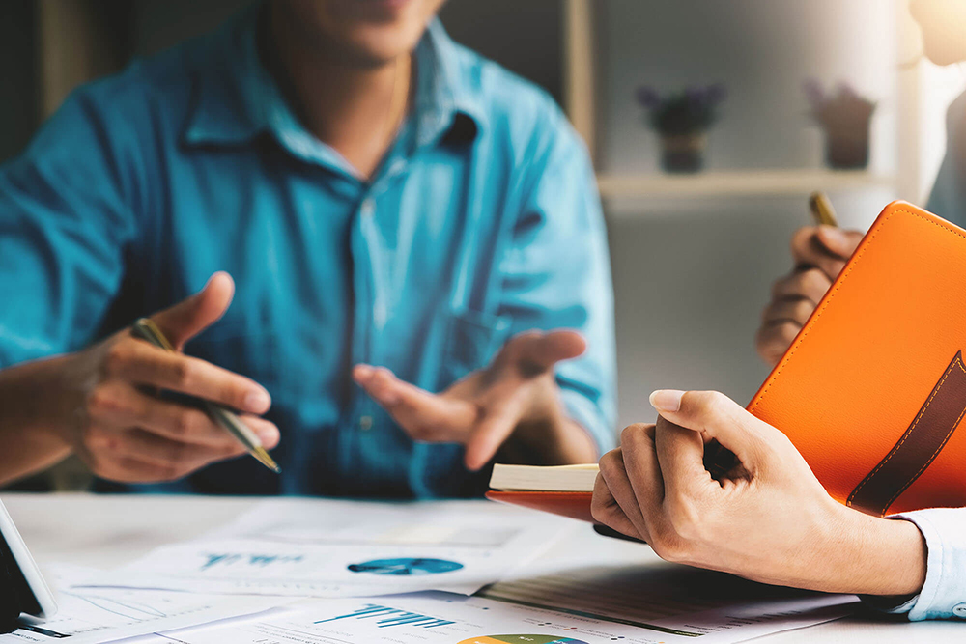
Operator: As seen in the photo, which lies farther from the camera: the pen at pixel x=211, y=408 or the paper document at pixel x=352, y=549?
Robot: the pen
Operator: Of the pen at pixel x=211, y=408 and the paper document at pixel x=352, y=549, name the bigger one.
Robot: the paper document
